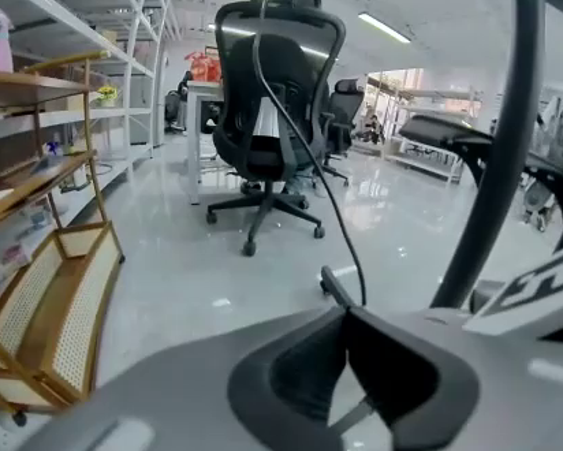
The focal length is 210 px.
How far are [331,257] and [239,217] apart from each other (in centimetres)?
61.3

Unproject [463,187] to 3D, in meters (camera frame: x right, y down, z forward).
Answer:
(3.130, -0.617, 2.645)

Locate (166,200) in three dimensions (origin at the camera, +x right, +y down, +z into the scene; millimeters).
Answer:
(-821, -163, 1447)

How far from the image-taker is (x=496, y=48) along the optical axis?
145.9 centimetres

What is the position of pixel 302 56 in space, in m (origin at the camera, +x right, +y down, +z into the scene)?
(0.045, -0.651, 0.657)

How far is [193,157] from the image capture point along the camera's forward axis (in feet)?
4.167

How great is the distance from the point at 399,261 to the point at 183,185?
1707 mm

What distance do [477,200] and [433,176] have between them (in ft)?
12.937

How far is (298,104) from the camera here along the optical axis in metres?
0.787

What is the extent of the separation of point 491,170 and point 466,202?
105.62 inches

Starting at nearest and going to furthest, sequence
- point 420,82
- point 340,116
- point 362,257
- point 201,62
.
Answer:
1. point 362,257
2. point 201,62
3. point 340,116
4. point 420,82

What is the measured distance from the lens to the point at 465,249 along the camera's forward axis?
214 mm

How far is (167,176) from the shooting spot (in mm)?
1889

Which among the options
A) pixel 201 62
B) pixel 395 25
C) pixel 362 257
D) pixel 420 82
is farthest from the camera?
pixel 420 82

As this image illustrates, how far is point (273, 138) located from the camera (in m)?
0.808

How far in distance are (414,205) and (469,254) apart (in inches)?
70.76

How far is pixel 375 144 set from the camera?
441.0 centimetres

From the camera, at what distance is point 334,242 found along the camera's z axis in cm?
108.1

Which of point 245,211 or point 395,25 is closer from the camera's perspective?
point 245,211

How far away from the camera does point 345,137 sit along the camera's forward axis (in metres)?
1.770

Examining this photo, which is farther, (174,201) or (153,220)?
(174,201)

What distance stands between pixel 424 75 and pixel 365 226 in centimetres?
456.6

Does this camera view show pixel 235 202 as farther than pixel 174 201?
No
